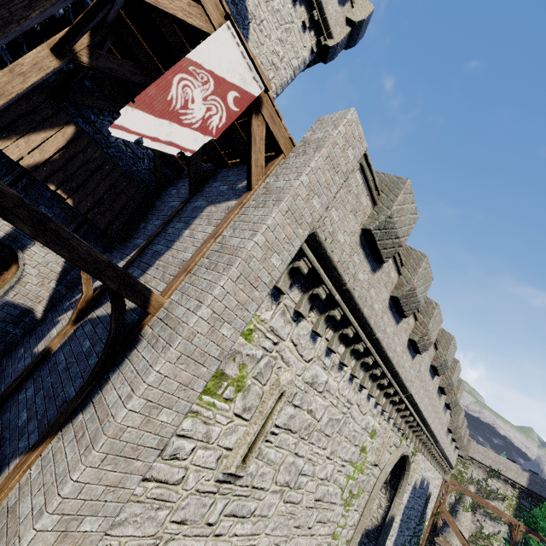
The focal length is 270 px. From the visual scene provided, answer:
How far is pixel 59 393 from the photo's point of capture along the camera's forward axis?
475 centimetres

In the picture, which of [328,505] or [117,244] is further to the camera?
[328,505]

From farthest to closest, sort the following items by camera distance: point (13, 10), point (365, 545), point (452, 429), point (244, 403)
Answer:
point (452, 429) > point (365, 545) > point (244, 403) > point (13, 10)

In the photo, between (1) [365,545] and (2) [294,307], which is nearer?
(2) [294,307]

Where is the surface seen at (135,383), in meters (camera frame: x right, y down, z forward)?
(-1.94, 1.55, 3.84)

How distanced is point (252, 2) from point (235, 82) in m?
9.48

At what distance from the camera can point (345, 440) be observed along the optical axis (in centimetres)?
951

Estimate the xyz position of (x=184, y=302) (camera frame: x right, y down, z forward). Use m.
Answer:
(-1.45, 0.48, 4.47)

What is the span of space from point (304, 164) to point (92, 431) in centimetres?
547

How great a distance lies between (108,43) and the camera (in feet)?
20.0

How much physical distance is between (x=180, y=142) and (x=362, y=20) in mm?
15567

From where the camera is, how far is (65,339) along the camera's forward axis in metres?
6.08

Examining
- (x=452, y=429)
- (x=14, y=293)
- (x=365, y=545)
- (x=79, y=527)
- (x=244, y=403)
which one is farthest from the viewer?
(x=452, y=429)

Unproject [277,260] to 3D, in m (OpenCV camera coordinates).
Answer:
(0.09, -0.23, 5.00)

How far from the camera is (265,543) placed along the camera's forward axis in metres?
7.34

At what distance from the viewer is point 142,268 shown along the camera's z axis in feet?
20.6

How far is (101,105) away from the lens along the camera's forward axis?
314 inches

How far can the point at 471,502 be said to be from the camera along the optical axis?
45781 millimetres

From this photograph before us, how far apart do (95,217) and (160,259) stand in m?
3.14

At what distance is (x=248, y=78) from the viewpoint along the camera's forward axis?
485 centimetres

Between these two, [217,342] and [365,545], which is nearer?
[217,342]

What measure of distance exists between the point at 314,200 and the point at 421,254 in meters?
5.42

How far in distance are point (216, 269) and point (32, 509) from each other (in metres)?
3.79
